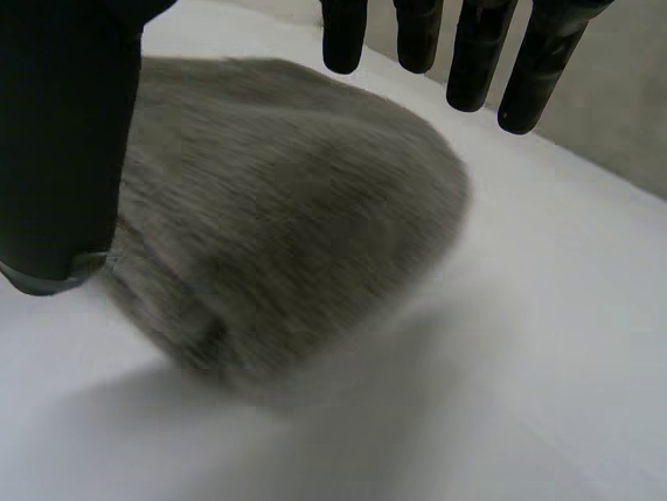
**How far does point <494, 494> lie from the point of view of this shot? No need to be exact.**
155mm

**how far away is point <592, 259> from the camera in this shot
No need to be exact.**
332mm

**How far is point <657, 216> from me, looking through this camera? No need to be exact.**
493mm

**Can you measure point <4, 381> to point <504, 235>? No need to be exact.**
288mm

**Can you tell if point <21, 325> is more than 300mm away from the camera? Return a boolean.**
false

